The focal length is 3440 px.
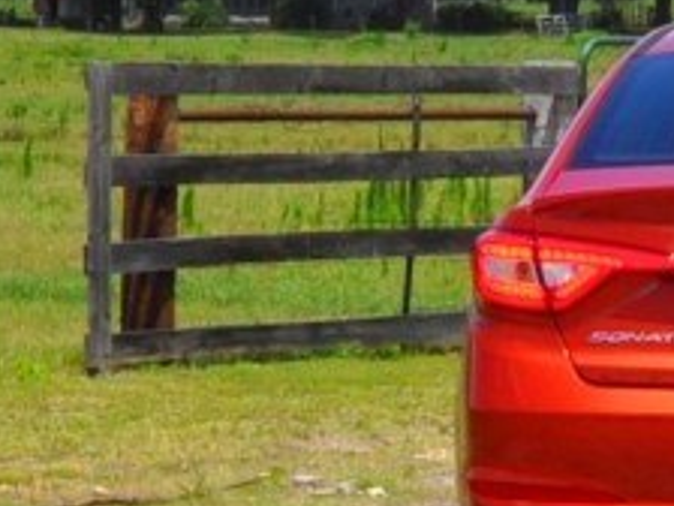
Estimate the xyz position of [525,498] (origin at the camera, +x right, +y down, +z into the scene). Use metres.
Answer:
(0.42, 0.55, 7.71)

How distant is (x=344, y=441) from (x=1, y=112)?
1682 inches

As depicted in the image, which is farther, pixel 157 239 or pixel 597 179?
pixel 157 239

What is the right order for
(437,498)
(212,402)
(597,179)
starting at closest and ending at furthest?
1. (597,179)
2. (437,498)
3. (212,402)

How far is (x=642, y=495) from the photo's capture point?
298 inches

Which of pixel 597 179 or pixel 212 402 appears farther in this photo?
pixel 212 402

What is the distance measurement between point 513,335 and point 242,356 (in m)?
9.03

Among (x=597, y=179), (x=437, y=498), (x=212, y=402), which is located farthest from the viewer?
(x=212, y=402)

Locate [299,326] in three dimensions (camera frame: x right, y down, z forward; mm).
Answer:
(-184, 363, 16960)

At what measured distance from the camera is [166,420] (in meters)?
14.3

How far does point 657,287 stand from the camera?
7569 millimetres

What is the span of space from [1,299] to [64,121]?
98.2 ft

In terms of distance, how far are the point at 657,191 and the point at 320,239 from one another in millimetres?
9343

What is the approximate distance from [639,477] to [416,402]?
7430 mm

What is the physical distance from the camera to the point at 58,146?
155 ft

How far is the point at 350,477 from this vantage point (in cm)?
1235

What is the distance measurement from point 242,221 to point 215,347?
12.6 m

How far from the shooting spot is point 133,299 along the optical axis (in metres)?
16.6

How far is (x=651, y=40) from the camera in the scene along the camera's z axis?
876cm

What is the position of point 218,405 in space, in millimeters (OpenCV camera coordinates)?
(-511, 656, 14887)

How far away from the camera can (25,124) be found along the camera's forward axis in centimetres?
5255

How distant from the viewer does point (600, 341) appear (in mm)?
7629
